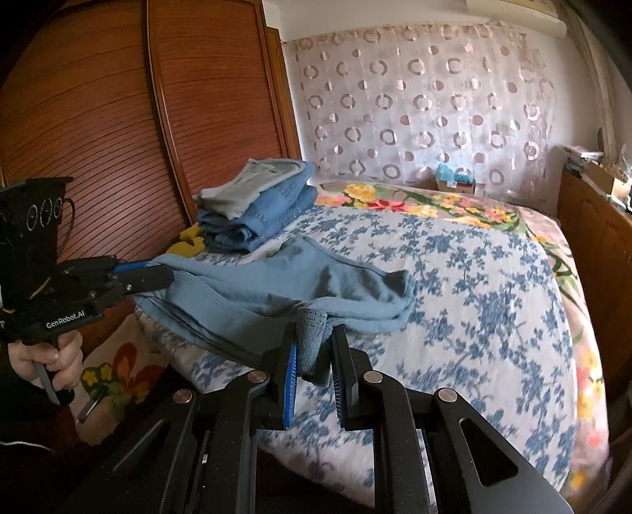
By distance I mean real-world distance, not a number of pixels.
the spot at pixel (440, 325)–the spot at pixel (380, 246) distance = 199 mm
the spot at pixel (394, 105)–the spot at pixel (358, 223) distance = 1722 mm
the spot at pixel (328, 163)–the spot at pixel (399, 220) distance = 1941 mm
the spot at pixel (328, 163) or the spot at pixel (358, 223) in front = the spot at pixel (358, 223)
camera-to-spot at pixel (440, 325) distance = 254 mm
